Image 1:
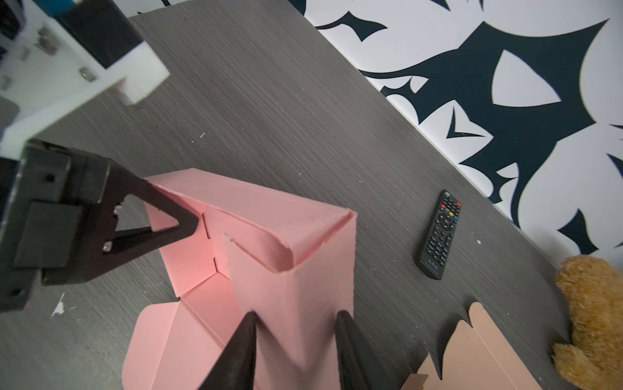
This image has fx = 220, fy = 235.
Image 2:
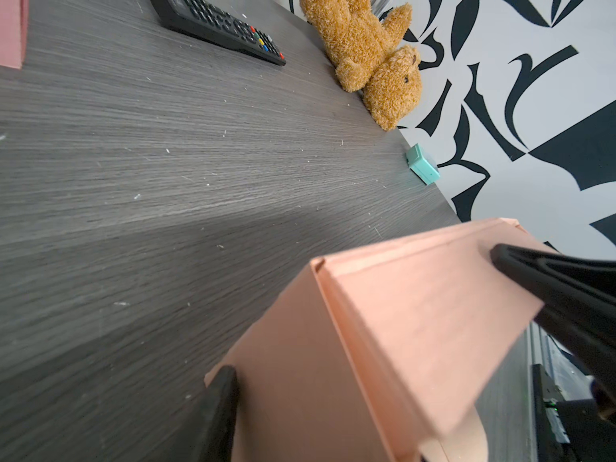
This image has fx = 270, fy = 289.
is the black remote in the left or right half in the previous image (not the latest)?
right
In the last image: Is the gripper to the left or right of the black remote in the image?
right
